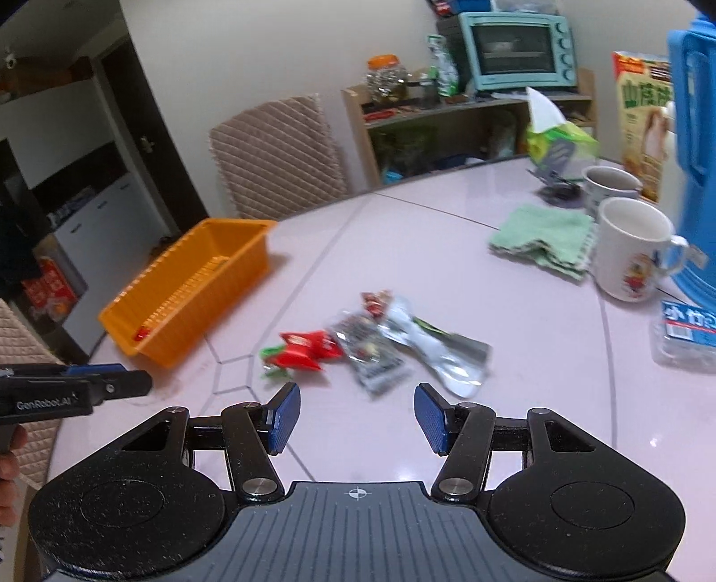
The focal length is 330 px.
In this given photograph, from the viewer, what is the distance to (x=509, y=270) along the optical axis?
0.353 m

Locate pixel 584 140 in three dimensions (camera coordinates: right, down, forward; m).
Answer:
(0.371, -0.277, 0.403)

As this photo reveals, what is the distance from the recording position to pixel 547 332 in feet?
0.910

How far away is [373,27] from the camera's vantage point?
948 millimetres

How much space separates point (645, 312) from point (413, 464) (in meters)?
0.278

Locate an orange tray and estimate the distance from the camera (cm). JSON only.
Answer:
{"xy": [233, 264], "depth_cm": 41.9}

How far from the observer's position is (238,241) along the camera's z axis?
51.9 centimetres

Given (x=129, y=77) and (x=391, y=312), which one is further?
(x=129, y=77)

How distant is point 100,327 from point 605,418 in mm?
2584

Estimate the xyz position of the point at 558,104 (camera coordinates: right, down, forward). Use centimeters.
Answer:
(75.8, -77.8, 92.3)

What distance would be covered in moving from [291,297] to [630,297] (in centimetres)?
39.6

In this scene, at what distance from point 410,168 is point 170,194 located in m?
2.554

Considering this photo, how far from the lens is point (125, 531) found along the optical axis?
1.42 inches

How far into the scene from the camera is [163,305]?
504mm

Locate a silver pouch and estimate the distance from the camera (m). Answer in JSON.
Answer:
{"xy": [439, 353], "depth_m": 0.276}

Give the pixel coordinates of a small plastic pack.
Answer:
(684, 336)

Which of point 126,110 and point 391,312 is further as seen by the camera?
point 126,110

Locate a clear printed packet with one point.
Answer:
[368,353]

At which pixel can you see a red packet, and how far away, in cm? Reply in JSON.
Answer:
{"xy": [304, 349], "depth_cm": 30.6}

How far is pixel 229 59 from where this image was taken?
3.173 ft

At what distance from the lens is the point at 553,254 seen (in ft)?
1.039

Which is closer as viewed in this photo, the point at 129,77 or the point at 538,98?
the point at 538,98
